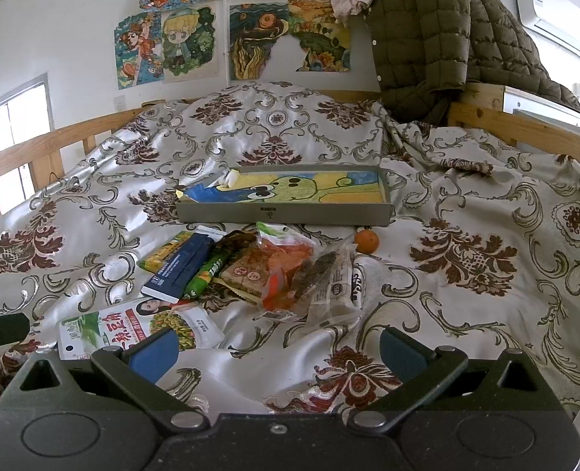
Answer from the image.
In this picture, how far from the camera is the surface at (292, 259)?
Around 34.2 centimetres
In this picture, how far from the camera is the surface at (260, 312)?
Around 30.3 centimetres
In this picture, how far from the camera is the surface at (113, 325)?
Around 25.1 centimetres
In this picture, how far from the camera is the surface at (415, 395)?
Around 6.0 centimetres
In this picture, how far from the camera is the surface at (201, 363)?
Around 21.1 centimetres
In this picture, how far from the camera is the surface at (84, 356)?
Around 21.1 centimetres
